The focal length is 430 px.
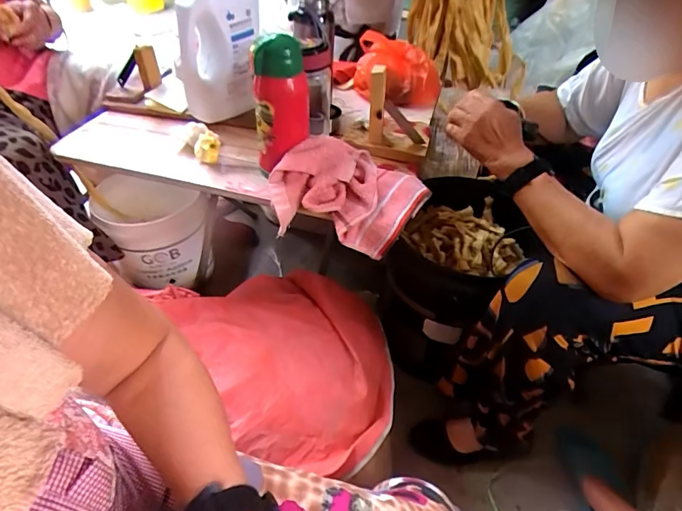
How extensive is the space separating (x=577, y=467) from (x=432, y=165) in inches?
32.01

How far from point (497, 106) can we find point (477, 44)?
69.7cm

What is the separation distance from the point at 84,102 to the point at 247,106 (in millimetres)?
536

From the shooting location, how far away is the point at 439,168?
1243 millimetres

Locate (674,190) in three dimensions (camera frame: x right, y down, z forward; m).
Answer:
(0.387, -0.075, 0.500)

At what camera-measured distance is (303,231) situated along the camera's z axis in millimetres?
1317

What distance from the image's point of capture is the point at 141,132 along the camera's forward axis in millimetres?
795

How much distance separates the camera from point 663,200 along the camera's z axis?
507 mm

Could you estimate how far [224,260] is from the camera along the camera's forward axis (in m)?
1.30

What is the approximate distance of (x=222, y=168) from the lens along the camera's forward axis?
2.376ft

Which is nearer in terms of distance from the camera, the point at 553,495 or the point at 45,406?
the point at 45,406

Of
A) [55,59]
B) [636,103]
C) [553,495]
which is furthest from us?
[55,59]

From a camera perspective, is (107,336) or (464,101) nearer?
(107,336)

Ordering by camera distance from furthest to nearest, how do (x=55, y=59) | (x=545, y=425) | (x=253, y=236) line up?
(x=253, y=236) > (x=55, y=59) > (x=545, y=425)

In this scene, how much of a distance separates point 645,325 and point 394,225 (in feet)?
1.22

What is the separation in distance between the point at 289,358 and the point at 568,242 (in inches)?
17.99

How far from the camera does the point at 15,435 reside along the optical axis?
185 millimetres

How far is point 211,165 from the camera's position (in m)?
0.72

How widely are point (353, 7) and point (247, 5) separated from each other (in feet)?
1.40

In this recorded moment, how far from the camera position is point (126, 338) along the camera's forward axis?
0.32 metres

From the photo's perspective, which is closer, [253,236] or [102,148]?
[102,148]

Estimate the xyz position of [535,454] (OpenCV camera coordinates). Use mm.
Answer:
(404, 413, 894)

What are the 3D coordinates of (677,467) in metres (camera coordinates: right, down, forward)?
(0.601, 0.378, 0.768)
